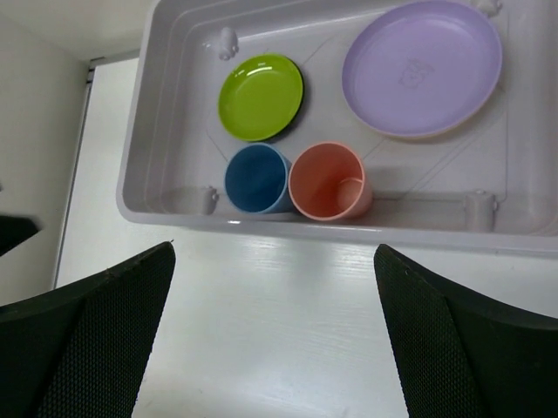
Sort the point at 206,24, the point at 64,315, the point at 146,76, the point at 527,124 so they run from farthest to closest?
the point at 206,24
the point at 146,76
the point at 527,124
the point at 64,315

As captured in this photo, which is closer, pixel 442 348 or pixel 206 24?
pixel 442 348

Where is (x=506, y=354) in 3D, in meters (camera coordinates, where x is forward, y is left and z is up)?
(0.059, -0.038, -0.026)

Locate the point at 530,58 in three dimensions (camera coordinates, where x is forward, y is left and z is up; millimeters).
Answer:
(418, -301, 183)

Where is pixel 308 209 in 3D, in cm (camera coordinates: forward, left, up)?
(39.1, -2.5, -0.3)

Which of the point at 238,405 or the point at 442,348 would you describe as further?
the point at 238,405

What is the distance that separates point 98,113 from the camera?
2.457ft

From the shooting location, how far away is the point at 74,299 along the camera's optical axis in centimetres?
8.4

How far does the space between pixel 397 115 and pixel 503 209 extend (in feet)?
0.588

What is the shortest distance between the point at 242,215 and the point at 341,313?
212 mm

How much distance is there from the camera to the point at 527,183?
1.317ft

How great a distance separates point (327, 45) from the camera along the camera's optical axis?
0.541 m

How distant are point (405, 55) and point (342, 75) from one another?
0.093 meters

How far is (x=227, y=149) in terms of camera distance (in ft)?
1.920

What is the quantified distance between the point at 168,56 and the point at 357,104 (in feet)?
1.125

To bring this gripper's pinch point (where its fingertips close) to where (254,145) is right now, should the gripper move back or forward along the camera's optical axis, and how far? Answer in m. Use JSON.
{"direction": "forward", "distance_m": 0.264}

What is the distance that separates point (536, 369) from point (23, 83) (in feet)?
3.005

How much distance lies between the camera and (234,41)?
61.1 cm

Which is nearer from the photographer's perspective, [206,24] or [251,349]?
[251,349]

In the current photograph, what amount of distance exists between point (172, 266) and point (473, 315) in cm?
11.8

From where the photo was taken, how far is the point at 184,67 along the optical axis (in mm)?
619

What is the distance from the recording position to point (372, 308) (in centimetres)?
45.3

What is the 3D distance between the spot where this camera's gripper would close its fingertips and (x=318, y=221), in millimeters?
249

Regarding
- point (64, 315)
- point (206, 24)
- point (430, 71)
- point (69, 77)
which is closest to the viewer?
point (64, 315)

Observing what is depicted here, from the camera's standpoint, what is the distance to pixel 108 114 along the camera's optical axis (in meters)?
0.736

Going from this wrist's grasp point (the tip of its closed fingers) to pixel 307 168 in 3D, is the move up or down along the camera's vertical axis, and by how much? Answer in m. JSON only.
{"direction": "up", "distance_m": 0.064}

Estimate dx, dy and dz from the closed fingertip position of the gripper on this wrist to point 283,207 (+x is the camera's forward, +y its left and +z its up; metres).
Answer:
(0.269, -0.002, 0.018)
